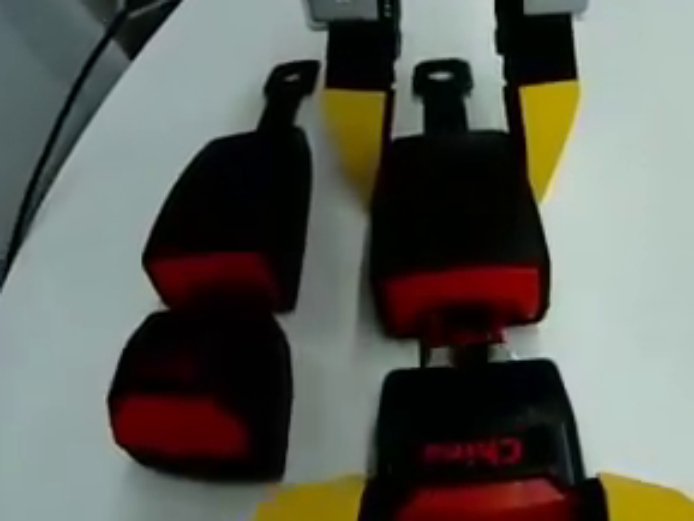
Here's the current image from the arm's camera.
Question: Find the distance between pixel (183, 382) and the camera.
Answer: 13.1 cm.

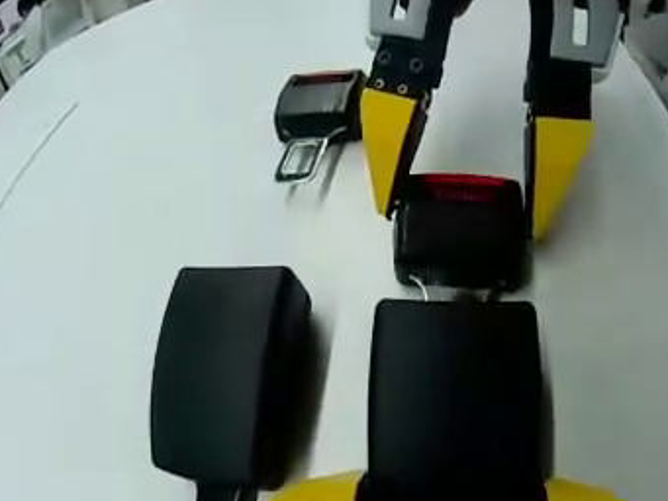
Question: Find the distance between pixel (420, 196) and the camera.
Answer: 16.0 cm.

